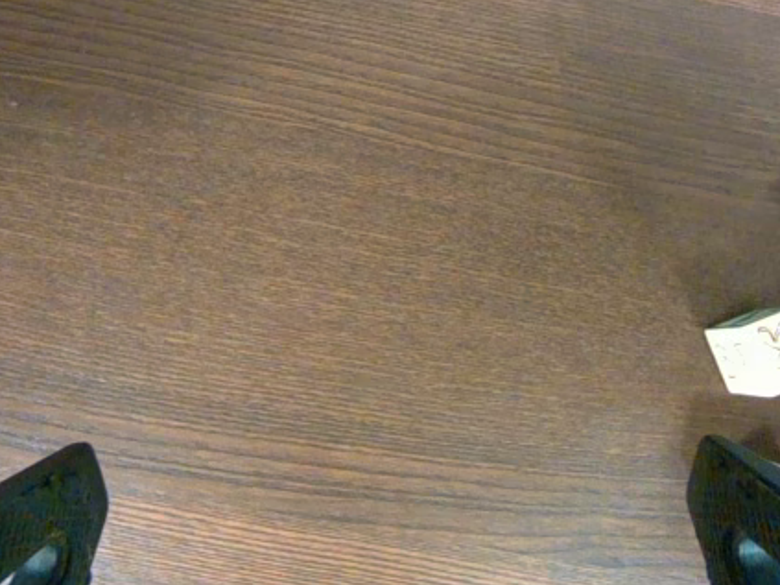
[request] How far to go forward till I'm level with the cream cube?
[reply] 13.3 cm
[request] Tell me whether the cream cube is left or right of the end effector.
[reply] right
